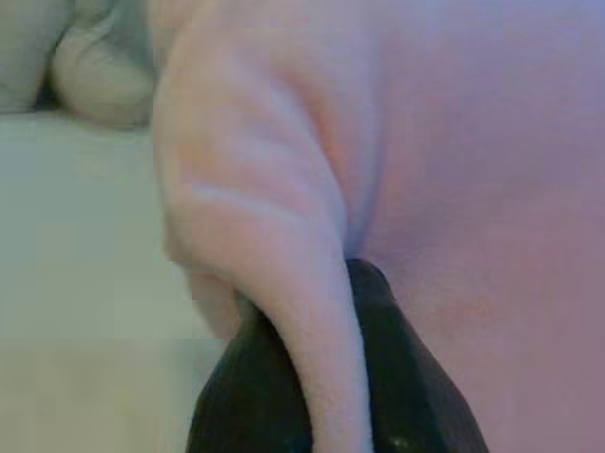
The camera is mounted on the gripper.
<question>Using depth, how far is the spot at 225,119 from the spot at 475,214? In mm, please. Reply in plain English.</question>
<answer>About 57 mm.</answer>
<question>Using depth, how far is the spot at 505,265 from the spot at 281,383? In mm, please. Reply in plain English.</question>
<answer>About 67 mm.</answer>
<question>Using depth, how far is the spot at 88,102 from the spot at 111,6? In mm, please. Reply in plain English.</question>
<answer>About 185 mm.</answer>
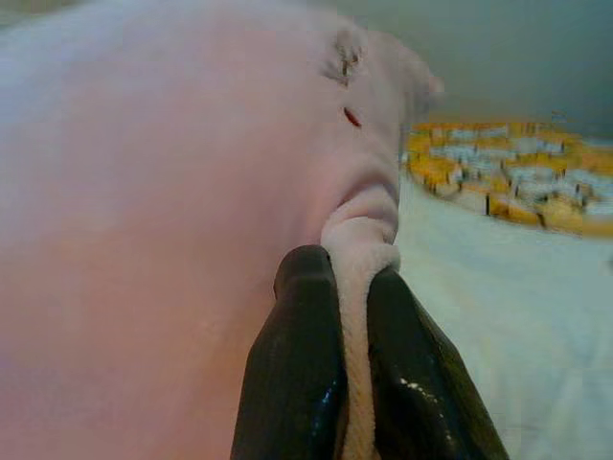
<question>Using depth, how far is the spot at 504,355 from the spot at 173,43? In mm, please. Reply in plain English.</question>
<answer>About 419 mm.</answer>
<question>Using depth, how far is the spot at 234,110 from the spot at 251,16? In mm, please. Reply in plain English.</question>
<answer>About 46 mm.</answer>
<question>Using depth, how far is the spot at 564,331 from the spot at 436,241? In mm, please. Reply in plain English.</question>
<answer>About 231 mm.</answer>
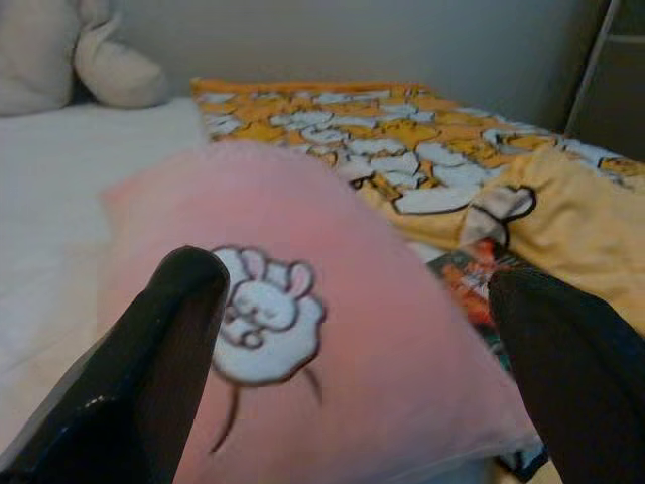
<question>Using depth, how far is the spot at 207,97 from the spot at 262,327? In mm, please. Reply in plain English.</question>
<answer>About 1000 mm.</answer>
<question>Using depth, how far is the spot at 543,329 from the spot at 297,130? In mm, please. Reply in plain English.</question>
<answer>About 825 mm.</answer>
<question>Using depth, how far is the spot at 375,124 from the spot at 555,297? In mm, please. Reply in plain English.</question>
<answer>About 893 mm.</answer>
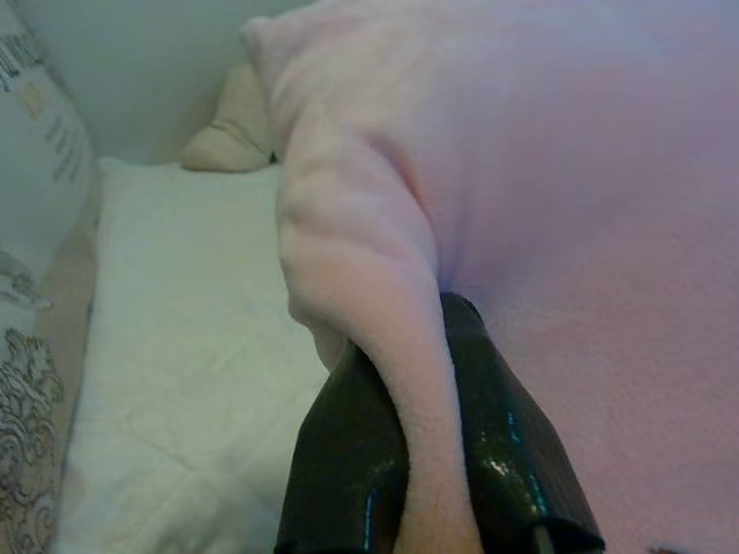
<question>Using depth, how far is the spot at 438,257 from the spot at 542,134? In mm, please. Reply in plain English.</question>
<answer>About 39 mm.</answer>
<question>Using depth, how far is the spot at 562,103 from the spot at 696,438? In mm, please. Reply in plain English.</question>
<answer>About 76 mm.</answer>
<question>Using depth, how far is the spot at 534,262 from the spot at 223,290? In mm, please. Reply in plain English.</question>
<answer>About 600 mm.</answer>
